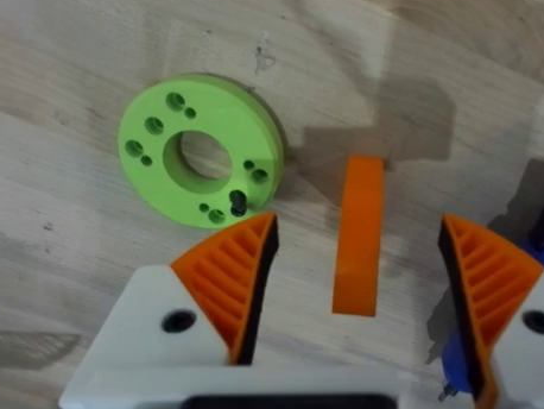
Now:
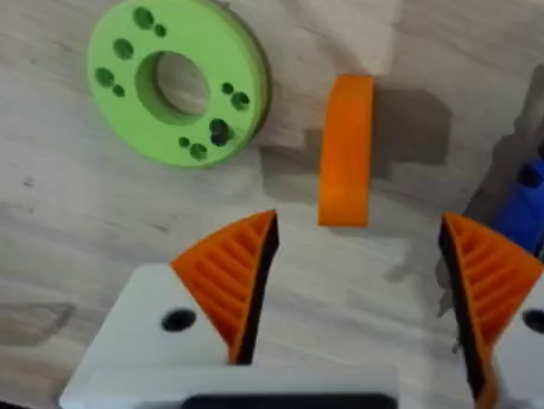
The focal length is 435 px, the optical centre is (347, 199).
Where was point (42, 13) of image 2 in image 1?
[77, 83]
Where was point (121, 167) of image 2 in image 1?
[139, 219]
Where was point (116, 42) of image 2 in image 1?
[148, 119]
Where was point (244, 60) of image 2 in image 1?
[266, 142]
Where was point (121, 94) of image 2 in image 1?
[148, 164]
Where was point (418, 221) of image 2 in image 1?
[414, 282]
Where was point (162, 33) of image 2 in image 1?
[191, 116]
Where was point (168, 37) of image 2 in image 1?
[197, 119]
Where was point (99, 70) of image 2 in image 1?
[129, 142]
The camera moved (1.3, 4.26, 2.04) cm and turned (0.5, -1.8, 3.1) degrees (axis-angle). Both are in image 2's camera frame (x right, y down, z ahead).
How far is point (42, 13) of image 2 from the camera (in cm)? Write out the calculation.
Match in image 1: (77, 83)
Lens distortion: small
Without the rotation = (77, 83) rotated by (-0.5, 1.8, -3.1) degrees = (91, 103)
Parallax in y = 103 − 13 = 90 px
Pixels from centre = 103 − 199 = -96 px
Depth = (focal length × move down − pixels from centre × move ahead) ÷ parallax = (435 × 4.26 − (-96) × 2.04) ÷ 90 = (1853.1 − (-195.84)) ÷ 90 = 2048.94 ÷ 90 = 22.8 cm
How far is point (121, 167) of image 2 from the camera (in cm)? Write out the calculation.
Match in image 1: (139, 219)
Lens distortion: small
Without the rotation = (139, 219) rotated by (-0.5, 1.8, -3.1) degrees = (157, 233)
Parallax in y = 233 − 167 = 66 px
Pixels from centre = 233 − 199 = 34 px
Depth = (focal length × move down − pixels from centre × move ahead) ÷ parallax = (435 × 4.26 − 34 × 2.04) ÷ 66 = (1853.1 − 69.36) ÷ 66 = 1783.74 ÷ 66 = 27.0 cm
